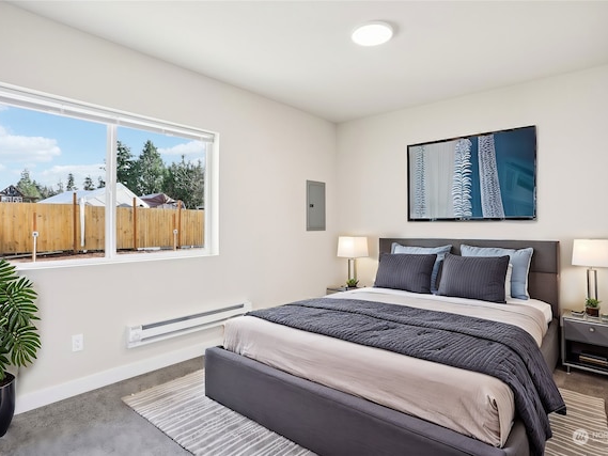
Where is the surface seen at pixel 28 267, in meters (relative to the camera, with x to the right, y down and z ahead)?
(-1.84, 0.26, 2.56)

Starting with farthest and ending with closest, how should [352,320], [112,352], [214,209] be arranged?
[214,209], [112,352], [352,320]

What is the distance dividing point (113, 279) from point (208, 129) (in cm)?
158

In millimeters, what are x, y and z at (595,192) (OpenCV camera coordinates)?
(2518, -304, 3236)

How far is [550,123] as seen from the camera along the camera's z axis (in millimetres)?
3457

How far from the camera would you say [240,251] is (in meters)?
3.89

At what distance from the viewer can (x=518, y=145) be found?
3.61 meters

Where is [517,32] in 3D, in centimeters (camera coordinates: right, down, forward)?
(153, -140, 269)

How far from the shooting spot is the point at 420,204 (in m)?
4.28

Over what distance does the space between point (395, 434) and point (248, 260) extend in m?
2.55

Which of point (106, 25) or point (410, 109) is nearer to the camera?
point (106, 25)

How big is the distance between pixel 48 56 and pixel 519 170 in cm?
399

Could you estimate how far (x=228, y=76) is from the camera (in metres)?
3.54

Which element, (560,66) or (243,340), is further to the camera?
(560,66)

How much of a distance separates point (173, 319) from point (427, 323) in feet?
6.94

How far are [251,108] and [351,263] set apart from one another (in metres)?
2.28

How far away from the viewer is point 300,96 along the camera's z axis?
4071 millimetres

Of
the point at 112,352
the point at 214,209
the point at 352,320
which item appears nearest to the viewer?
the point at 352,320

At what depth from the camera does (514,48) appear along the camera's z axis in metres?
2.93

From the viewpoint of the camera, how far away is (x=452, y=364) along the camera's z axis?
178cm

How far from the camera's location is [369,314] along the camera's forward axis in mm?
2630

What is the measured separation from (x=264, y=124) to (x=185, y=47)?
1278 mm
